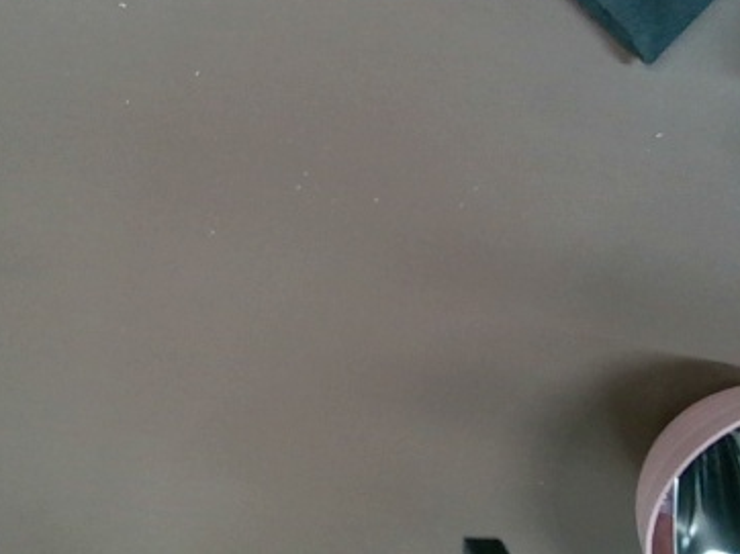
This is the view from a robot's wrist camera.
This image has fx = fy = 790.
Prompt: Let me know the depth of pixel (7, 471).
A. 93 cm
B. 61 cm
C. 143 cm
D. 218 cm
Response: B

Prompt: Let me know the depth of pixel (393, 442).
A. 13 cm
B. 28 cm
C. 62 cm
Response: C

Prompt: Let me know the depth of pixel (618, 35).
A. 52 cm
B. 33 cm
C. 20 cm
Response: A

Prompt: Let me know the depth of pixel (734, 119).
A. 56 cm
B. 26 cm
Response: A

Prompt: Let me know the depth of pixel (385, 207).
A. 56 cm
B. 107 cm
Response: A

